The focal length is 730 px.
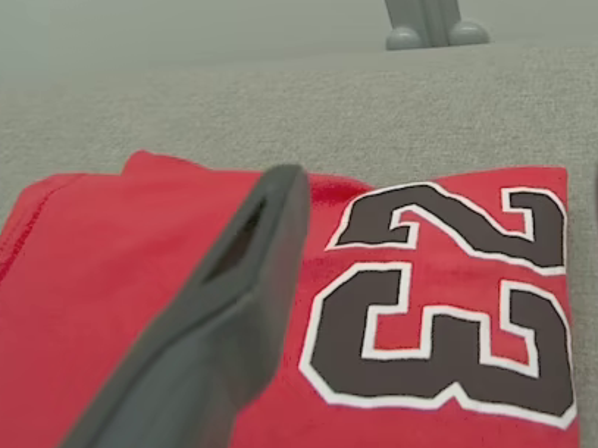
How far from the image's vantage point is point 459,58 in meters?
0.413

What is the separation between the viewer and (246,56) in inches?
33.01

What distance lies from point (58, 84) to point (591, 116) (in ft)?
1.254

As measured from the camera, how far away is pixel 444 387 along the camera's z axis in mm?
194

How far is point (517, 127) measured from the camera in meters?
0.326

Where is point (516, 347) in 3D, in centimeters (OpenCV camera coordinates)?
(6.1, 3.5, 20.1)

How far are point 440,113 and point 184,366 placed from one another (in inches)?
11.66

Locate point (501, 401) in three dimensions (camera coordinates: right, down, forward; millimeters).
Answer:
(53, 46, 190)

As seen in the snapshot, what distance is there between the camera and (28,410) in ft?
0.781

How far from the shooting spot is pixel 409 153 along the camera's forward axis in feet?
1.091

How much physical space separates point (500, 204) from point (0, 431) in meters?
0.168

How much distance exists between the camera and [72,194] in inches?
11.67

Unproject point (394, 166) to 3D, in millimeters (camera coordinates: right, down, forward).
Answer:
(44, -26, 328)

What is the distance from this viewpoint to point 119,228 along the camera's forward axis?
0.268 meters

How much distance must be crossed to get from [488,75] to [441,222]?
0.581 feet

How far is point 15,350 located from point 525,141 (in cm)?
21.3

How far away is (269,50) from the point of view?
0.820m
